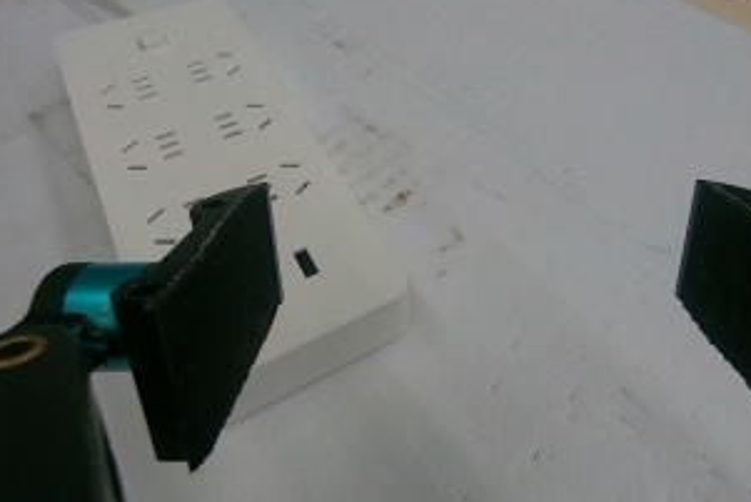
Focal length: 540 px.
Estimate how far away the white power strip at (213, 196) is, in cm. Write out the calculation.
Actual size ≈ 8.7 cm
Endpoints: (123, 256), (311, 132)
Size in the image = √((311 - 123)² + (256 - 132)²) = 225 px
Depth = focal length · actual size / size in the image = 540 · 8.7 / 225 = 20.9 cm
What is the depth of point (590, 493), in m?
0.180
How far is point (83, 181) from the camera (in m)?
0.249
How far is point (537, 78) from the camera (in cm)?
30.9
